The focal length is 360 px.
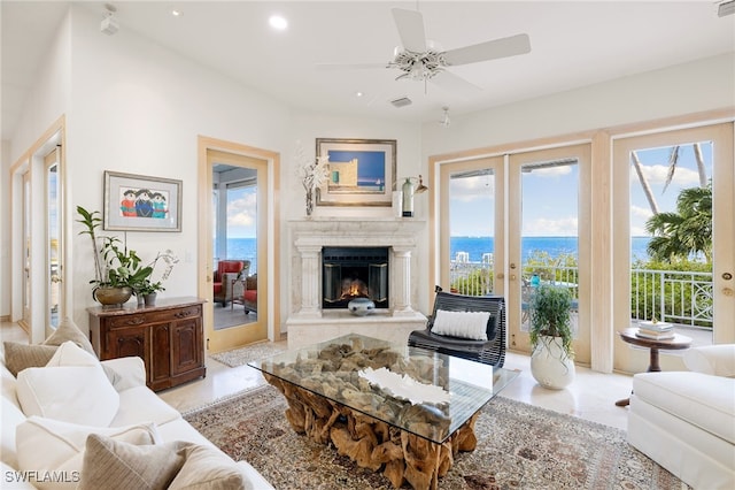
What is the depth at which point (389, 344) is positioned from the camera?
9.41 ft

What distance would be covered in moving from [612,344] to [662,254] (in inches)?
39.7

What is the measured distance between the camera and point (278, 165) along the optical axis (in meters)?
4.54

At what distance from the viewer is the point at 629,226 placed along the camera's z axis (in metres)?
3.60

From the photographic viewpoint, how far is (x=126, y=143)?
3178 millimetres

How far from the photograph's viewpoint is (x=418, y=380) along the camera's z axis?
2.17 metres

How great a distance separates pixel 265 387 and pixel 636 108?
4.34m

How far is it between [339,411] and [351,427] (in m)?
0.11

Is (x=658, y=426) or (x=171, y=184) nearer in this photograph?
(x=658, y=426)

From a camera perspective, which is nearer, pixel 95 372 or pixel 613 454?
pixel 95 372

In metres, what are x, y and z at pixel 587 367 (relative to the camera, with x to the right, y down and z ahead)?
(2.35, 1.31, 3.82)

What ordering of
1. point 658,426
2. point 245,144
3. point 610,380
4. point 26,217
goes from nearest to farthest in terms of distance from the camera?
point 658,426
point 610,380
point 245,144
point 26,217

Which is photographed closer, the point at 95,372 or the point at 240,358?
the point at 95,372

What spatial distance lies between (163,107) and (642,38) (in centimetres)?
424

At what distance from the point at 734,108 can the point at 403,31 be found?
3093 millimetres

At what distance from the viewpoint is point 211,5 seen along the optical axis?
8.89 ft

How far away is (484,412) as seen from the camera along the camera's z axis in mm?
2672

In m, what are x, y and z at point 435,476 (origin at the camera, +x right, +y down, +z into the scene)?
(0.34, 1.13, 1.75)

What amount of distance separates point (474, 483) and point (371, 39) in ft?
10.7

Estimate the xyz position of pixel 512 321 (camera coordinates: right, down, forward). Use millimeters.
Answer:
(1776, 934, 4367)

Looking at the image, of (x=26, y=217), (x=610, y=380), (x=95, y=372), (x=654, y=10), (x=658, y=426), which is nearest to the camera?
(x=95, y=372)

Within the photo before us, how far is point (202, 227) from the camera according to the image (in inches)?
148

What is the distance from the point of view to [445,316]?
11.4 ft
